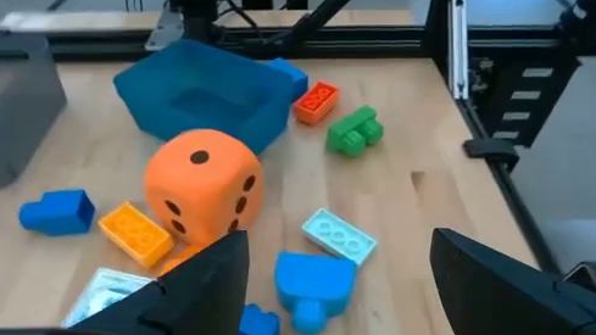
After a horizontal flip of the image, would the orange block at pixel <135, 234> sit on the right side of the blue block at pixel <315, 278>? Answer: yes
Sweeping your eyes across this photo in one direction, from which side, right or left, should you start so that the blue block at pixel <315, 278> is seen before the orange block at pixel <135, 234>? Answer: right
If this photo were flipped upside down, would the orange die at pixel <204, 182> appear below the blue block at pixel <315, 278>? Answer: yes
